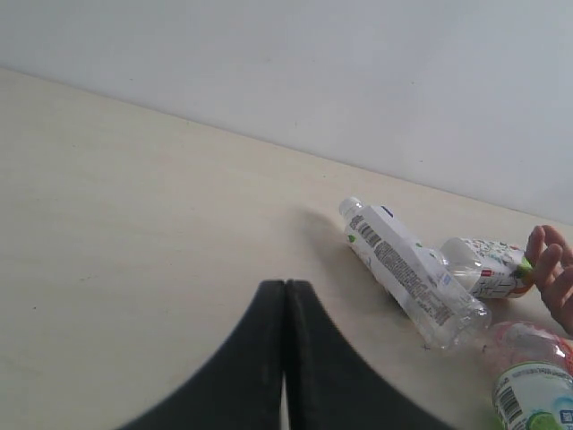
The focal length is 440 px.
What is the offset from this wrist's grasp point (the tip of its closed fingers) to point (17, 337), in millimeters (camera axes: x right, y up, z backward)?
(-178, -62, -174)

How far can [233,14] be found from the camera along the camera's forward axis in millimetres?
592

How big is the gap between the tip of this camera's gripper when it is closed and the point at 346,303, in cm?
34.6

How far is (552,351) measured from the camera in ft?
1.315

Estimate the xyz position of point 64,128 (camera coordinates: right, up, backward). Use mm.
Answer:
(-257, 77, -518)

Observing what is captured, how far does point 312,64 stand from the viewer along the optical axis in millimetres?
649

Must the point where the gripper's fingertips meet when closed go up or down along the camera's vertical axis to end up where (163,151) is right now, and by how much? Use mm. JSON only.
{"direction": "up", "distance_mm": 87}

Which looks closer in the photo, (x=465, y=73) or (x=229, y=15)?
(x=229, y=15)

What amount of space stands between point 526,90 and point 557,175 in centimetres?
21.5

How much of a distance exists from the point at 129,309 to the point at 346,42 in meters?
0.473

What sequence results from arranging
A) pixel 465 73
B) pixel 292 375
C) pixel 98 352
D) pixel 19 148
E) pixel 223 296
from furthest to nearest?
pixel 465 73 → pixel 19 148 → pixel 223 296 → pixel 98 352 → pixel 292 375

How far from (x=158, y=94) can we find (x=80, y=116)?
12.1 centimetres

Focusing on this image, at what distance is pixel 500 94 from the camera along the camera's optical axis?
0.725m

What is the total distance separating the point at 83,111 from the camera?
1.863ft

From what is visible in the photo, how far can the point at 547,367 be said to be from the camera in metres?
0.371

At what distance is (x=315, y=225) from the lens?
55.3cm

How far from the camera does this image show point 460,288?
429 mm

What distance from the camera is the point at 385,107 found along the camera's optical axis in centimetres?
70.7

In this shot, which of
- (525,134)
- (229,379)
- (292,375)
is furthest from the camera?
(525,134)

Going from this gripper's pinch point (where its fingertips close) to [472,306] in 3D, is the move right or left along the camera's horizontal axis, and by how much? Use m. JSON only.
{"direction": "right", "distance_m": 0.171}

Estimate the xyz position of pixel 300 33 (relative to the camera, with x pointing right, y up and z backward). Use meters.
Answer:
(0.022, 0.226, -0.619)

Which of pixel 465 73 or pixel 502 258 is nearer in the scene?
pixel 502 258

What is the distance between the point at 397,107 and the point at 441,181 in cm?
18.9

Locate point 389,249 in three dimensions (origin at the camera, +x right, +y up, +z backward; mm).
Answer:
(110, -58, -466)

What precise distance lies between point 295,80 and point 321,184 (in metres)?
0.160

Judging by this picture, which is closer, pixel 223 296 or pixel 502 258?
pixel 223 296

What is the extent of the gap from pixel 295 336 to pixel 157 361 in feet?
0.861
